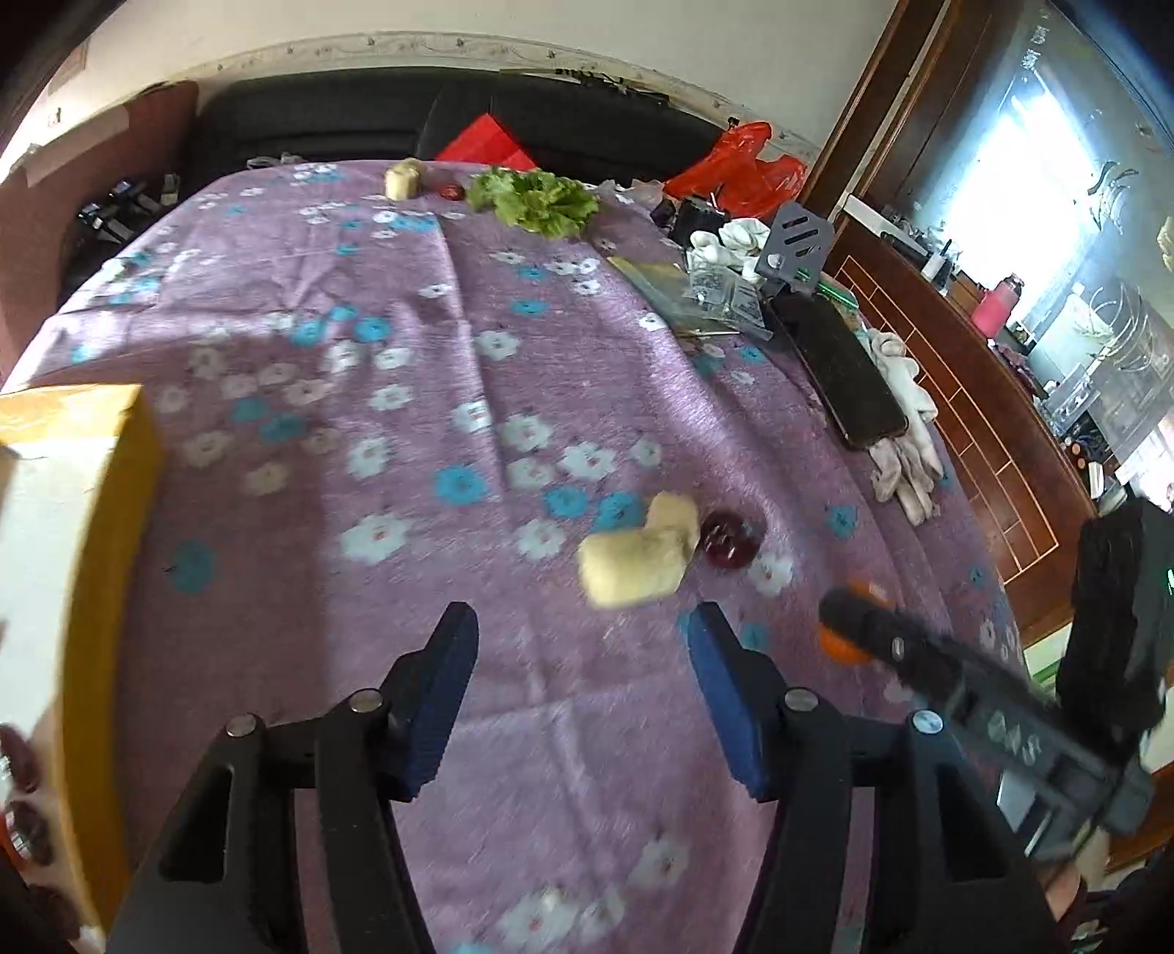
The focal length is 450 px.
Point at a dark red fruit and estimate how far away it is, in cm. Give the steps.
Location: (726, 539)
Edge pixels: (714, 565), (743, 514)
Size in the image = √((743 - 714)² + (565 - 514)²) = 59 px
Real size ≈ 2.8 cm
Distance from the camera = focal length · real size / size in the image = 450 · 2.8 / 59 = 21.4 cm
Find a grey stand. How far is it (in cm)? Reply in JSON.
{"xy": [795, 245], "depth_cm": 31.5}
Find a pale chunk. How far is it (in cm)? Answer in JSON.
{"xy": [403, 180], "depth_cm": 33.9}
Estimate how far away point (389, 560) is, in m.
0.164
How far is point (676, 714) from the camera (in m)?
0.161
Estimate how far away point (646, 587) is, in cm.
17.0
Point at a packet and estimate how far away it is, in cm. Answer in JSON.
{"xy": [698, 293], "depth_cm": 31.7}
